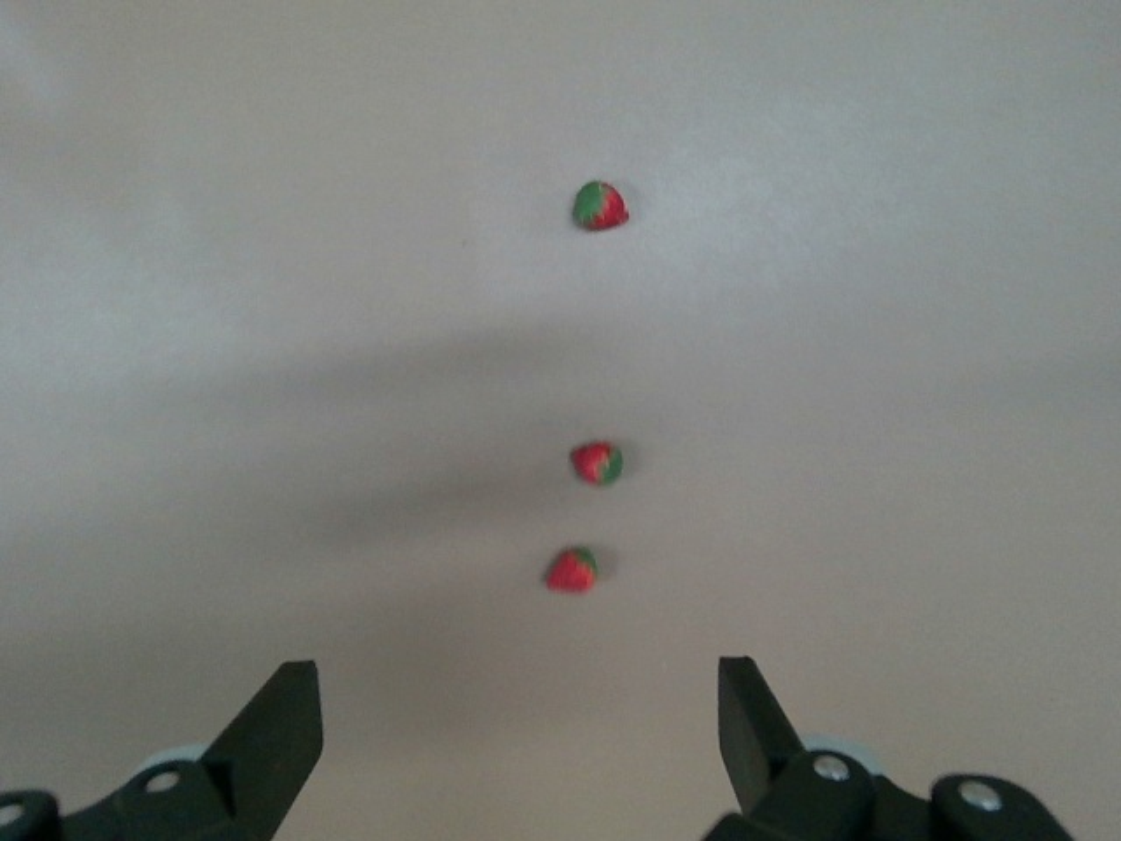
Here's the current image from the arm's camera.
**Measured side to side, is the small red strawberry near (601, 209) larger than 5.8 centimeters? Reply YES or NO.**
NO

